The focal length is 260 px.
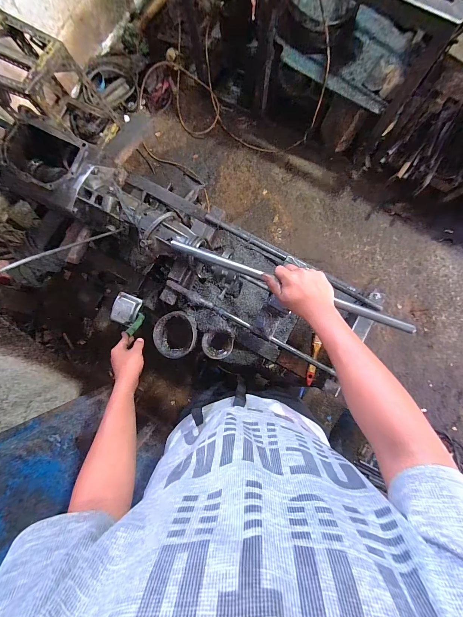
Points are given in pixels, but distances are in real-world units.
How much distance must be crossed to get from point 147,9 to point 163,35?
0.453 feet

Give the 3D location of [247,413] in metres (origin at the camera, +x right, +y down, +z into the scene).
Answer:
(0.027, 0.174, 0.434)

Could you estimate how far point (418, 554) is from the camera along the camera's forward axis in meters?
0.224

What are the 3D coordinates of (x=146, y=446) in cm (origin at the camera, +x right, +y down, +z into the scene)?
(-34.8, 56.6, 108.0)

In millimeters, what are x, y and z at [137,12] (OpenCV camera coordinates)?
(-546, -1726, 1487)

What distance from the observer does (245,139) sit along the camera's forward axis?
1449mm

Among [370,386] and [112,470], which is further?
[112,470]

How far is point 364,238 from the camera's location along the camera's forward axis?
1.401 metres

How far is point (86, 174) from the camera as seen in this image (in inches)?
24.01

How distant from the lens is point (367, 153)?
4.112 ft

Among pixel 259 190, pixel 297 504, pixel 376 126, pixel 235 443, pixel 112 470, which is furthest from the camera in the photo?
pixel 259 190

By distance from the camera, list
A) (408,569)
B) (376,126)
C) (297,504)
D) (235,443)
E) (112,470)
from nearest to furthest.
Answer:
(408,569) < (297,504) < (235,443) < (112,470) < (376,126)

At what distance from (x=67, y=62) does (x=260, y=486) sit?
1479mm

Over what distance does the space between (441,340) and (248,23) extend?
1878 mm

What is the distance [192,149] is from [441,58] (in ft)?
3.634

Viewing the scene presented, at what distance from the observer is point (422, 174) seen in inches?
45.88

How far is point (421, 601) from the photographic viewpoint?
194 mm

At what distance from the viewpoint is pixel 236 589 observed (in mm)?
190

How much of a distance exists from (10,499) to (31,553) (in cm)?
50.8

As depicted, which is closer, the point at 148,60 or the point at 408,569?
the point at 408,569

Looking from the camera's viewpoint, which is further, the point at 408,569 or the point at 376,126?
the point at 376,126

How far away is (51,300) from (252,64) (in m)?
1.648

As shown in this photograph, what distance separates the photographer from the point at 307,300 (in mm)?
438
